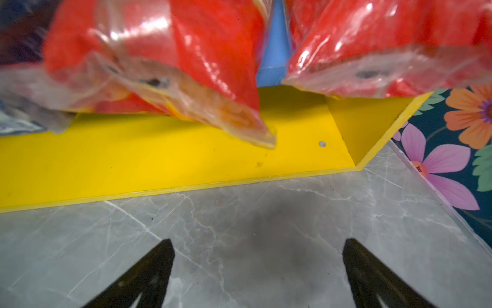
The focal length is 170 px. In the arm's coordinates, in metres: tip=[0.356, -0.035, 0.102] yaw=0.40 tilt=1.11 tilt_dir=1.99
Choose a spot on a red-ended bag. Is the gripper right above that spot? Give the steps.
Red-ended bag: at (375, 48)
Going straight down, the gripper lands at: (260, 264)
Gap right in the image ~ 0.044 m
Gap up in the image ~ 0.042 m
Image right, in the arm's axes = (cos(yaw), sin(yaw)) = (cos(0.40), sin(0.40)) = (0.921, 0.389)
Image up, in the arm's axes = (-sin(yaw), cos(yaw)) = (-0.389, 0.921)
Move = gap right * image right + gap up * image up = 0.044 * (0.921, 0.389) + 0.042 * (-0.389, 0.921) = (0.024, 0.056) m
Target = tip + move = (0.356, -0.035) + (0.024, 0.056) = (0.380, 0.021) m
Distance to move = sqrt(0.024**2 + 0.056**2) = 0.061 m
Lined up (within 0.02 m)? 0.061 >= 0.02, so no
